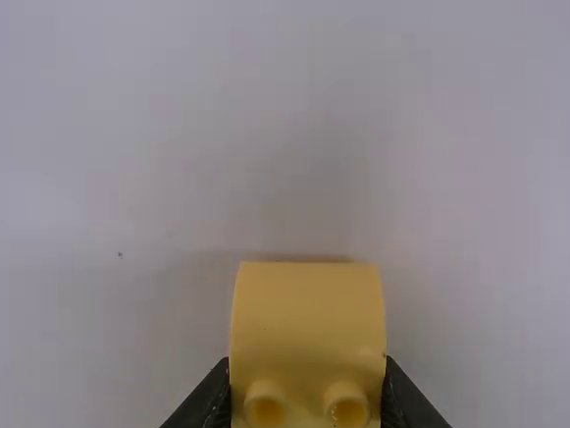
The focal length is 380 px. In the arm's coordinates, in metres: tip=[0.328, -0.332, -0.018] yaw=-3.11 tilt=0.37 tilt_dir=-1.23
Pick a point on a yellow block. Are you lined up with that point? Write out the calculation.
Yellow block: at (308, 314)
Going straight down, the gripper lands at: (301, 378)
Error right in the picture: about 0.003 m
Error up in the picture: about 0.020 m
Picture right, in the arm's axes = (cos(yaw), sin(yaw)) = (cos(-3.11), sin(-3.11)) = (-1.000, -0.032)
Picture up, in the arm's axes = (-sin(yaw), cos(yaw)) = (0.032, -1.000)
Move = error right * picture right + error up * picture up = 0.003 * (-1.000, -0.032) + 0.020 * (0.032, -1.000) = (-0.002, -0.020) m
Goal = tip + move = (0.328, -0.332) + (-0.002, -0.020) = (0.326, -0.352) m
Distance to move = sqrt((-0.002)^2 + (-0.020)^2) = 0.02010 m
Lined up (within 0.02 m)? 0.02010 >= 0.02, so no
